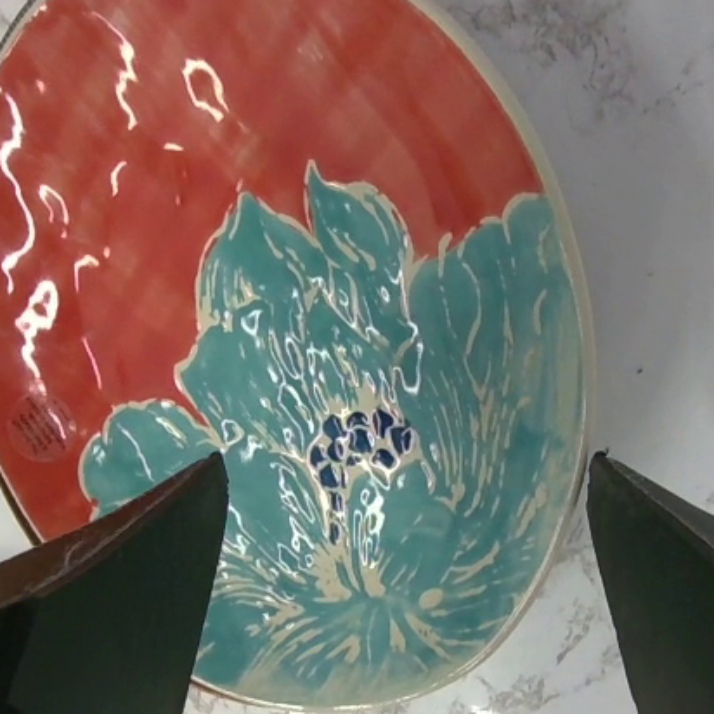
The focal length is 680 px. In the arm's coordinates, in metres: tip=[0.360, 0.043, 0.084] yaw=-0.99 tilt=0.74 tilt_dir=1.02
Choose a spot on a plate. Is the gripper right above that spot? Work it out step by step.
Plate: pixel (266, 236)
Going straight down, the gripper lands at: (447, 440)
Offset right in the image ≈ -0.056 m
Offset up in the image ≈ 0.052 m
Image right, in the arm's axes = (cos(yaw), sin(yaw)) = (cos(-0.99), sin(-0.99)) = (0.549, -0.836)
Image up, in the arm's axes = (-sin(yaw), cos(yaw)) = (0.836, 0.549)
Move = offset right × image right + offset up × image up = -0.056 × (0.549, -0.836) + 0.052 × (0.836, 0.549) = (0.013, 0.075) m
New position = tip + move = (0.360, 0.043) + (0.013, 0.075) = (0.373, 0.118) m
Length of the move = √(0.013² + 0.075²) = 0.076 m
Lined up (within 0.02 m)? 0.076 ≥ 0.02, so no
